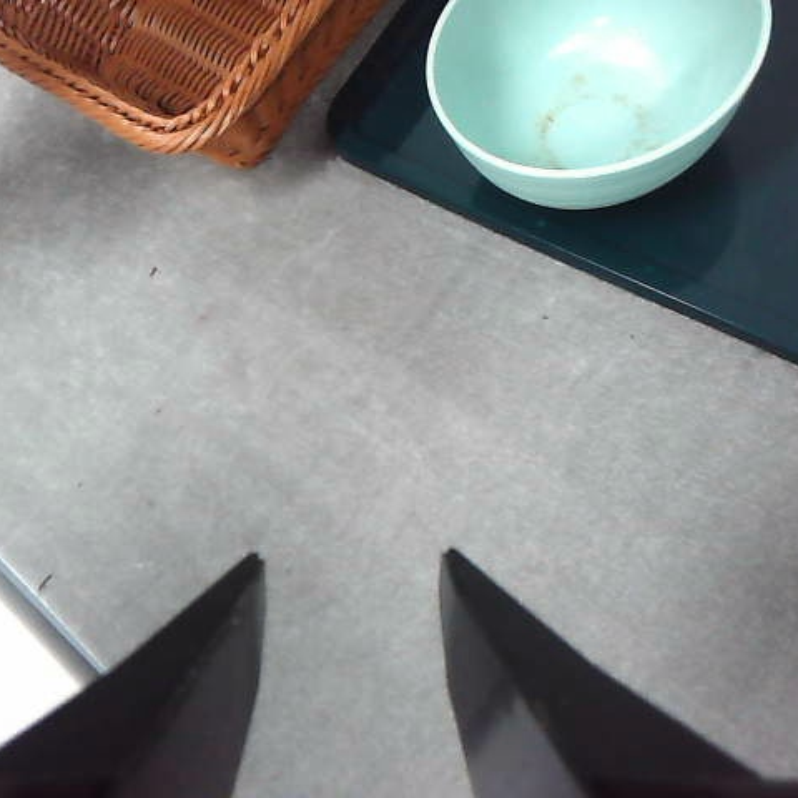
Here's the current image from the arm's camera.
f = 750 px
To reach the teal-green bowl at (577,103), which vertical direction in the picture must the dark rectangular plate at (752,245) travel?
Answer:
up
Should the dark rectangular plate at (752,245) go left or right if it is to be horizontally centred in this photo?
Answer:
left
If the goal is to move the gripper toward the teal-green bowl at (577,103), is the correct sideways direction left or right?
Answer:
right
